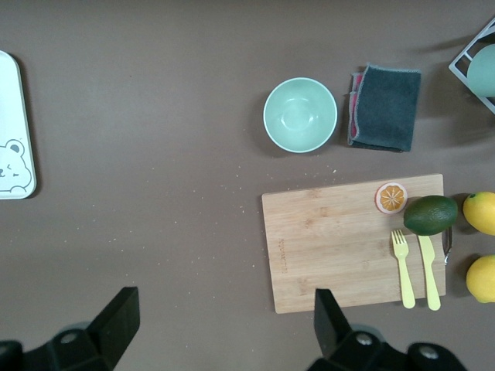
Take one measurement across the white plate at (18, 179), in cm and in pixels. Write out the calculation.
Physical span ≈ 24.3 cm
Edge pixels: (18, 66), (18, 198)
Span in pixels = 198 − 66 = 132 px
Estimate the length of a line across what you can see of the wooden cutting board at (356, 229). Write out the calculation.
Physical span ≈ 23.7 cm
Edge pixels: (351, 184), (365, 304)
Span in pixels = √((365 − 351)² + (304 − 184)²) = 121 px
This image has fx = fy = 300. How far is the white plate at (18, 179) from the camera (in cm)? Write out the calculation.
Distance from the camera = focal length × physical span ÷ span in pixels = 300 × 24.3 ÷ 132 = 55.2 cm
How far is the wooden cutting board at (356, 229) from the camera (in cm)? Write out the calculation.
Distance from the camera = focal length × physical span ÷ span in pixels = 300 × 23.7 ÷ 121 = 58.8 cm
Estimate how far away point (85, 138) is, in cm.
55.6
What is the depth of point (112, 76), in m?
0.537
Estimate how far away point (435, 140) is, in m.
0.540
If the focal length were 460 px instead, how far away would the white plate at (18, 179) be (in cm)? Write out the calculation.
Distance from the camera = focal length × physical span ÷ span in pixels = 460 × 24.3 ÷ 132 = 84.7 cm
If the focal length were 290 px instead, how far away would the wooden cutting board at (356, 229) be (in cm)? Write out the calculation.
Distance from the camera = focal length × physical span ÷ span in pixels = 290 × 23.7 ÷ 121 = 56.8 cm
